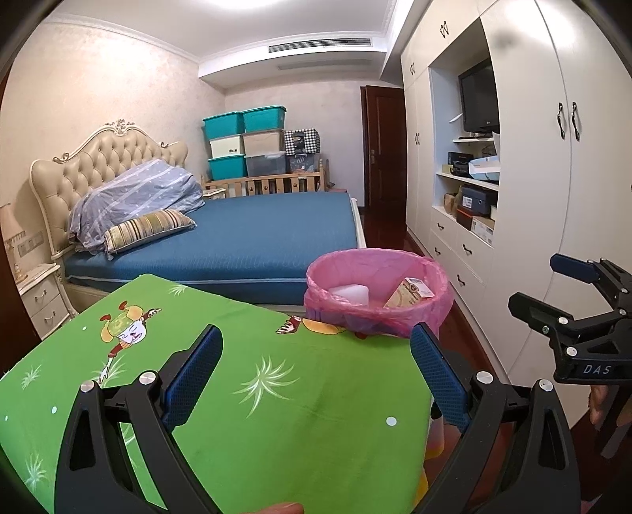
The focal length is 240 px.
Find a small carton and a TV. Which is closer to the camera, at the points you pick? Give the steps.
Small carton: at (409, 293), depth: about 38.0 cm
TV: at (478, 99), depth: about 115.7 cm
Compare the depths: 38.0 < 115.7
Closer to the camera: small carton
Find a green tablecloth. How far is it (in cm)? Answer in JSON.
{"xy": [237, 395], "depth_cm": 20.9}
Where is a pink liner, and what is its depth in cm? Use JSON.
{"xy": [375, 293], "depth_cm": 51.2}
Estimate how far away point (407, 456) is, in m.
0.143
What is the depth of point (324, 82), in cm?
320.0
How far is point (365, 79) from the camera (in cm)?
310.1
